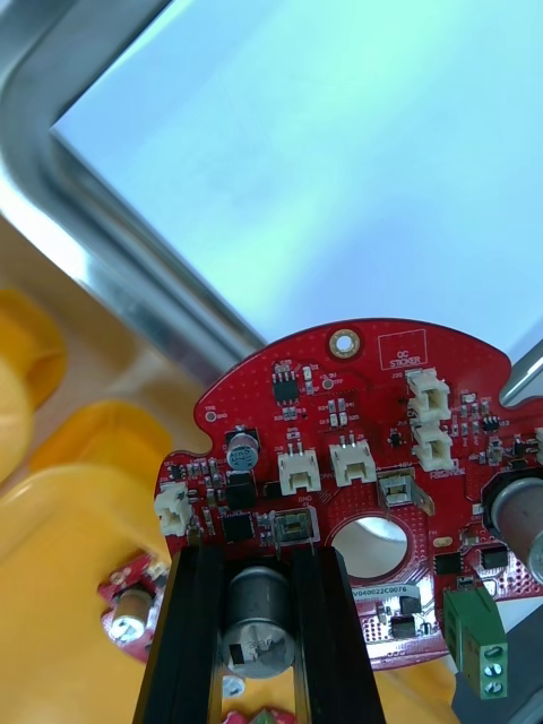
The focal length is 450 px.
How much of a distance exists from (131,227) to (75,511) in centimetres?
13.3

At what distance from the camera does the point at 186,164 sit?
17.0cm

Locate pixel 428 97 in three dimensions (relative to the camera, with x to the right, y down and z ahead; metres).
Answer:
(0.067, -0.102, 0.177)

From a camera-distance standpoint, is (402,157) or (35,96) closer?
(35,96)

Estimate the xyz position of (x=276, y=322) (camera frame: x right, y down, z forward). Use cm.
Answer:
(0.7, -1.2, 19.4)

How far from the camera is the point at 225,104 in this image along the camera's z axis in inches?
6.56

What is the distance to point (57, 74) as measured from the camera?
14.7cm

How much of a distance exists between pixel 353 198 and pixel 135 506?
14.3 centimetres

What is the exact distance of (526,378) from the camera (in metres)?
0.216

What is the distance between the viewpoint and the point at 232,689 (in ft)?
0.726

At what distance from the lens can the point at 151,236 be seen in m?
0.175

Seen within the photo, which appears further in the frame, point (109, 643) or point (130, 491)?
point (109, 643)

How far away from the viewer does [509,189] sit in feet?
0.633

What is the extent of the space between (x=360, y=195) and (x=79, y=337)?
13.2 centimetres

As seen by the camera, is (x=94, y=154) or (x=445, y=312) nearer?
(x=94, y=154)

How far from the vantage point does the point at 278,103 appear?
0.169 metres

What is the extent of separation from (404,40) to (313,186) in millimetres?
64
